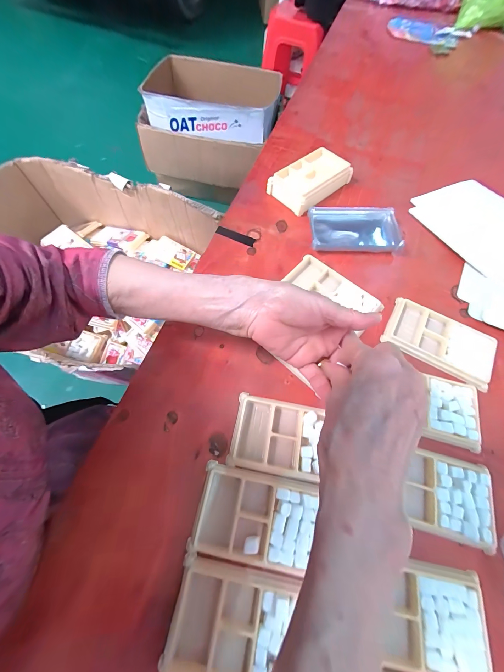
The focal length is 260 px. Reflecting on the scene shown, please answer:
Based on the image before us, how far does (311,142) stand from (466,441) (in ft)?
1.986

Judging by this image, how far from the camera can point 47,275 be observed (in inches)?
9.57

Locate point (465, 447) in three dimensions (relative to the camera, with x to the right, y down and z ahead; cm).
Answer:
(24.2, 12.6, 29.5)

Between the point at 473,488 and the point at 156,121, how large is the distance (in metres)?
1.634

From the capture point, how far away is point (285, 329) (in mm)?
224

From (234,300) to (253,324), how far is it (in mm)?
26

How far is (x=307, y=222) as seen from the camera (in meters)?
0.444

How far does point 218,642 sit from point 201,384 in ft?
0.764

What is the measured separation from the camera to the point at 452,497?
0.887ft

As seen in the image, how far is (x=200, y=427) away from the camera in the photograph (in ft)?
0.990

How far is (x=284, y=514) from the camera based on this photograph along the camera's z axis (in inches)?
10.17

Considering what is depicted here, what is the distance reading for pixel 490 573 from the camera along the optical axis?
250 millimetres

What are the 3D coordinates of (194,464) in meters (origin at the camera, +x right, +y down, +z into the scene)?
(-0.062, 0.140, 0.283)

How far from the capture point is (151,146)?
122.7 cm

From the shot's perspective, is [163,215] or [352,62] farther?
[352,62]

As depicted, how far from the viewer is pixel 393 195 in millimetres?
481

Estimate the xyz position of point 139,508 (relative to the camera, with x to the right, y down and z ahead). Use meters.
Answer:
(-0.112, 0.170, 0.257)

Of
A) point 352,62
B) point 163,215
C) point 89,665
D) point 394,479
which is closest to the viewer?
point 394,479

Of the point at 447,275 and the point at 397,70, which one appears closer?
the point at 447,275

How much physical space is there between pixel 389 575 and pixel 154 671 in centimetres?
23.9

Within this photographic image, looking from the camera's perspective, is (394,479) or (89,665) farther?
(89,665)

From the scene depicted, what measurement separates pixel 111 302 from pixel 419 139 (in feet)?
2.197

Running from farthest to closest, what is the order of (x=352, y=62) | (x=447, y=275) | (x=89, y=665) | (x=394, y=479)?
(x=352, y=62) → (x=447, y=275) → (x=89, y=665) → (x=394, y=479)
